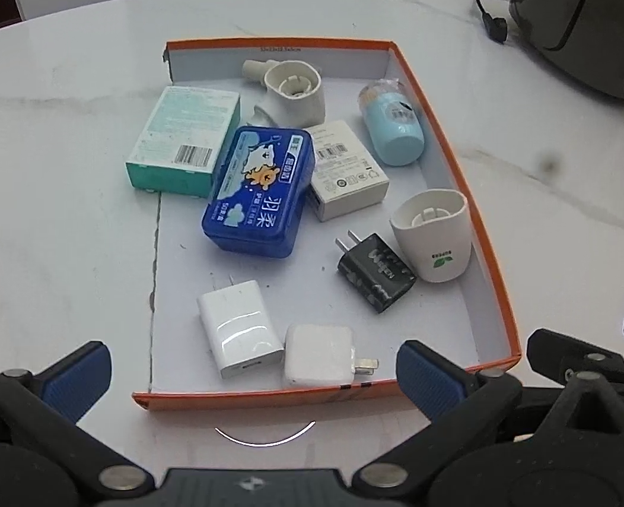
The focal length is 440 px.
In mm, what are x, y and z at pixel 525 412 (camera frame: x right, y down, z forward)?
(49, 36, 88)

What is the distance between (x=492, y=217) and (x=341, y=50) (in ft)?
0.707

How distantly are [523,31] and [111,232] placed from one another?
1.967 feet

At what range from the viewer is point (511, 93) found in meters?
0.474

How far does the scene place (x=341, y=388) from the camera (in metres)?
0.237

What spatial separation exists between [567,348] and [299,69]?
1.000 ft

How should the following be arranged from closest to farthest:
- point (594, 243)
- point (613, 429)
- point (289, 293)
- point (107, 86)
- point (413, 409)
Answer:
point (613, 429) < point (413, 409) < point (289, 293) < point (594, 243) < point (107, 86)

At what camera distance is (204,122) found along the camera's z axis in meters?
0.336

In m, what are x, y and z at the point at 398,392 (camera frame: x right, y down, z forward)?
(0.054, 0.084, 0.259)

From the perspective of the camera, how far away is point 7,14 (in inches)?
63.54

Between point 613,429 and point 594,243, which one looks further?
point 594,243

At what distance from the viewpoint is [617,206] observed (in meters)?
0.400

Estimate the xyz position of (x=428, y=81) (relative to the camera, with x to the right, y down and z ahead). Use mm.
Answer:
(135, -190, 461)

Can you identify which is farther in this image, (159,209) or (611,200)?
(611,200)

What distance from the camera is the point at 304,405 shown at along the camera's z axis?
0.259 m

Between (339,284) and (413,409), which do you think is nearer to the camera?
(413,409)

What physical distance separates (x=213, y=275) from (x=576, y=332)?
11.44 inches

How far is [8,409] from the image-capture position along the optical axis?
2.71 inches

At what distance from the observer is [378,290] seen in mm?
288

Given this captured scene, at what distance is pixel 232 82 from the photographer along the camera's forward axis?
0.412 m

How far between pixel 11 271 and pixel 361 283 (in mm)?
259

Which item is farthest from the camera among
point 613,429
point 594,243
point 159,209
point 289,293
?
point 594,243

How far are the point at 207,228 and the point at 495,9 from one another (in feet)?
1.948
